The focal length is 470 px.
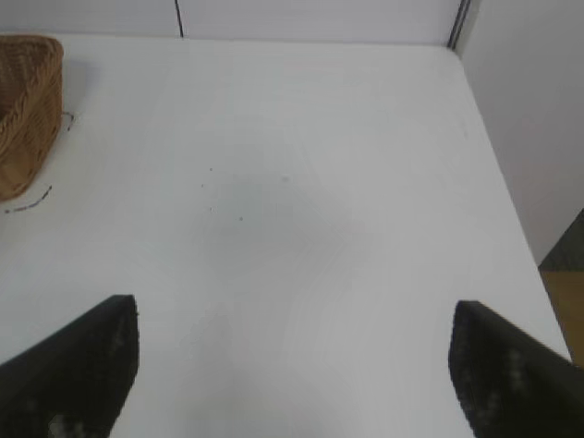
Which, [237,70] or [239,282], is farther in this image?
[237,70]

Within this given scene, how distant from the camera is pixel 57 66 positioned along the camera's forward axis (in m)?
0.49

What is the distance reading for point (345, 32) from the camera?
667mm

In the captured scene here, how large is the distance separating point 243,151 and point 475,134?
269 mm

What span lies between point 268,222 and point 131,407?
19.8 centimetres

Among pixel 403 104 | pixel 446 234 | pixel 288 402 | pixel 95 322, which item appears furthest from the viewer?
pixel 403 104

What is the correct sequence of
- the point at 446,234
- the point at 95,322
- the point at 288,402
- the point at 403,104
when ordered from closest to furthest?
the point at 95,322 < the point at 288,402 < the point at 446,234 < the point at 403,104

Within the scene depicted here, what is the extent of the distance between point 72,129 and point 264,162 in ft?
0.76

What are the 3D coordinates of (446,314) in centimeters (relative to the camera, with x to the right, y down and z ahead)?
(13.0, 8.0, 40.1)

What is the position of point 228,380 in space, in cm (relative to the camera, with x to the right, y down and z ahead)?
(-4.8, 12.3, 36.8)

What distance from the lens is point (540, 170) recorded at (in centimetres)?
81.1

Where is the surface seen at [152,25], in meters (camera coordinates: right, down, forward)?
(-0.198, -0.274, 0.670)

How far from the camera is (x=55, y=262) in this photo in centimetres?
43.9

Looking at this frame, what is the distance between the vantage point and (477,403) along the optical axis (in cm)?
10.8

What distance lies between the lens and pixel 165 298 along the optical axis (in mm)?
413

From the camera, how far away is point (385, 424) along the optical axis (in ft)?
1.14

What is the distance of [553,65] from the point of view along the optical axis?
2.162 ft

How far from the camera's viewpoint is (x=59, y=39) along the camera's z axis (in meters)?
0.68

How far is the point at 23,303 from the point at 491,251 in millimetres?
418

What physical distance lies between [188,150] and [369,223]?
0.22 metres

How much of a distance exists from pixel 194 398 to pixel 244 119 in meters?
0.33

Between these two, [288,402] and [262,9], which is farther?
[262,9]
